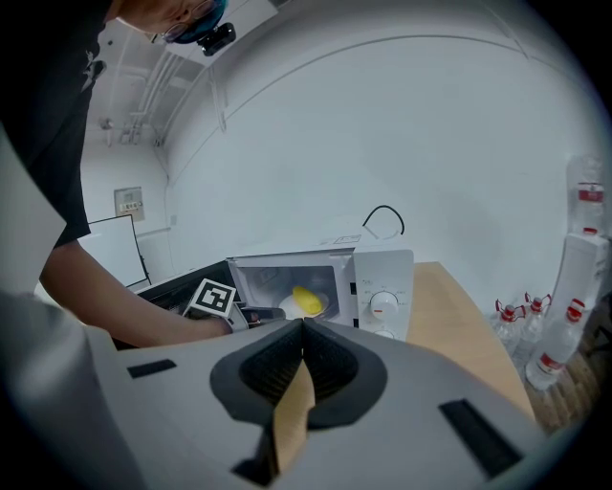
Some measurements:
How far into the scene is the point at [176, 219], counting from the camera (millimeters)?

It's about 1638 millimeters away.

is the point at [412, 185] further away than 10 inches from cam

Yes.

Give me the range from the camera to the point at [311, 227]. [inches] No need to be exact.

Estimated at 31 inches.

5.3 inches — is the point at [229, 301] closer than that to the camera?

No.

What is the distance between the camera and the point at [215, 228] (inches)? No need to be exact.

It's roughly 47 inches from the lens.

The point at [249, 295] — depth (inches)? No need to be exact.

15 inches.

